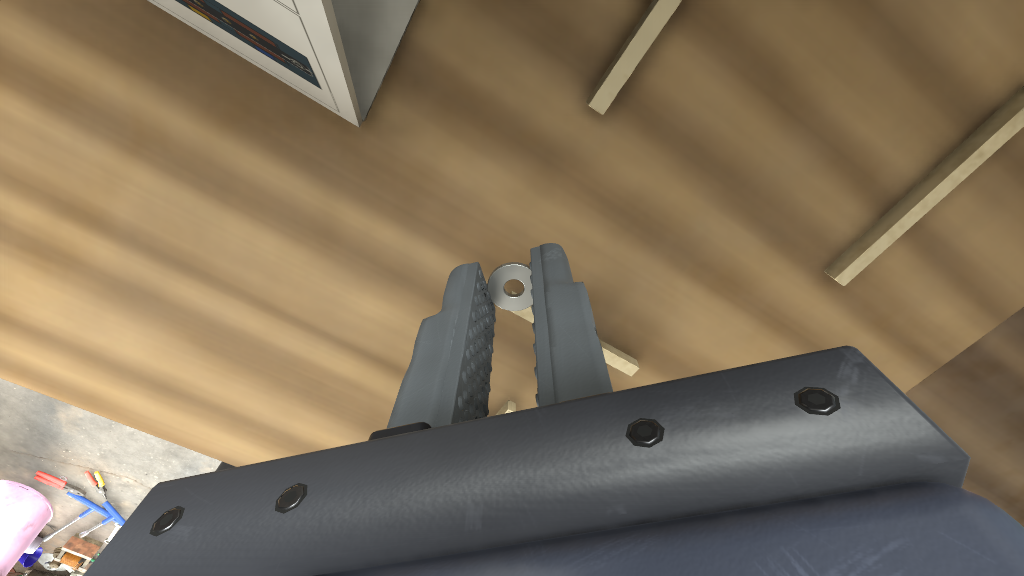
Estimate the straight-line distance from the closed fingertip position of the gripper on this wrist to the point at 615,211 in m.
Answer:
0.10

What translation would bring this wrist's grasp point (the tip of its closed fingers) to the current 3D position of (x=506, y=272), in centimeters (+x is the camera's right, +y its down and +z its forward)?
(-0.2, -0.2, -0.4)

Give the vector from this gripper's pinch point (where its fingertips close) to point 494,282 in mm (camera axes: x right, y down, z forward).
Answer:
(-6, 1, -2)

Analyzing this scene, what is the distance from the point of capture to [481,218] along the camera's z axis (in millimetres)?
239

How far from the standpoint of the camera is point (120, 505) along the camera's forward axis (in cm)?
165.8

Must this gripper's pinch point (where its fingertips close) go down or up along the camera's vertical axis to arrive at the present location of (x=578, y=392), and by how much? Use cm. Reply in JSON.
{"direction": "down", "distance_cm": 2.2}

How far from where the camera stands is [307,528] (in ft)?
0.20

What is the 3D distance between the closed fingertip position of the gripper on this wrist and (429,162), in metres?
0.10

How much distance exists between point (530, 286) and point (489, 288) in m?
0.01

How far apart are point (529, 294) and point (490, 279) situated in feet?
0.05

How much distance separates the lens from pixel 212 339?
27.7 cm

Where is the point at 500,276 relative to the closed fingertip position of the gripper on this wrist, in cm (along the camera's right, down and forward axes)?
(-0.4, -0.1, -0.3)

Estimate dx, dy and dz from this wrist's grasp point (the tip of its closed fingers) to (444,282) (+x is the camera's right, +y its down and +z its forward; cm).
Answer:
(-3.7, 0.0, 10.1)

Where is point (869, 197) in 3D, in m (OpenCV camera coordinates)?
(0.178, -0.045, 0.231)

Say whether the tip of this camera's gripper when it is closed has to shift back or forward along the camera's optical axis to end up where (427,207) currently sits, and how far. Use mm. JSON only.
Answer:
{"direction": "forward", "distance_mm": 80}

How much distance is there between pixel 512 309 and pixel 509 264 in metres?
0.02

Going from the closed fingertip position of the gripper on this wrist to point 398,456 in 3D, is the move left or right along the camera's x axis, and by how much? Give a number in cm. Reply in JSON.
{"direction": "left", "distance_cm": 1.7}

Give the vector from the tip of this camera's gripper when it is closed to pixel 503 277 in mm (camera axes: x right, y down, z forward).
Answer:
(-3, -1, -3)

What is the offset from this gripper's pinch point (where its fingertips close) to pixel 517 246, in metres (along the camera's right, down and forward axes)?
(0.003, -0.019, 0.090)

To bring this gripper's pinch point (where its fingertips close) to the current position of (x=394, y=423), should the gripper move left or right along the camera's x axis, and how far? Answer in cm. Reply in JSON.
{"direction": "left", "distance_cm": 2.4}
